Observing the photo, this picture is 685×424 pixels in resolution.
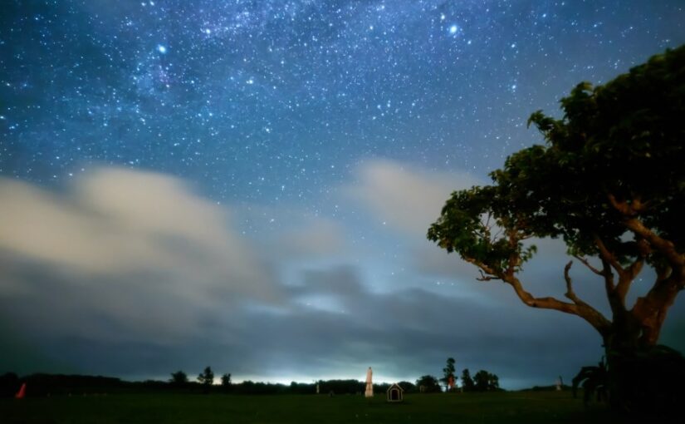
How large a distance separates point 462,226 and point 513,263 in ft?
9.53

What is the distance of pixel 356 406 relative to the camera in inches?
891

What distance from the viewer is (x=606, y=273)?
18.8m

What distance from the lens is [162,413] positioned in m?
17.1

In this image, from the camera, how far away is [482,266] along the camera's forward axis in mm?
19297

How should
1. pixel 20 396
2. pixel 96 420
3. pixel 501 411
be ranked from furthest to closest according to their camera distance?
pixel 20 396, pixel 501 411, pixel 96 420

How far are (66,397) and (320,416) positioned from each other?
69.7 feet

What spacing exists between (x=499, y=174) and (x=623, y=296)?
289 inches

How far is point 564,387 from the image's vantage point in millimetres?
38156

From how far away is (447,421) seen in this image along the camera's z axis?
47.2 ft

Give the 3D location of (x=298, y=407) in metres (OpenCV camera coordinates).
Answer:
(-2.24, 9.96, 21.38)

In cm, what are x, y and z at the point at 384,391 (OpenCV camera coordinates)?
(420, 1820, 4247)

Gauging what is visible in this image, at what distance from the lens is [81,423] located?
1346 centimetres

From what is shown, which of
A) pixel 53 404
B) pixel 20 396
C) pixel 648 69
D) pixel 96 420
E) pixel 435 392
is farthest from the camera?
pixel 435 392

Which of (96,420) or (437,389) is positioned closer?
(96,420)

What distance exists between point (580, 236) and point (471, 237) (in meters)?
4.89

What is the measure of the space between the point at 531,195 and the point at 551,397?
47.2 feet

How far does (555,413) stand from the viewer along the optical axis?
1545 cm

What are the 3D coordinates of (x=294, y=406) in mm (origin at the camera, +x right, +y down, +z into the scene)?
(-2518, 10180, 21938)

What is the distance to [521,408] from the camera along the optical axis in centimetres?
1816

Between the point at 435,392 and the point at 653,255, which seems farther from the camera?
the point at 435,392

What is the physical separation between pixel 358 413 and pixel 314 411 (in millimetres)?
2133
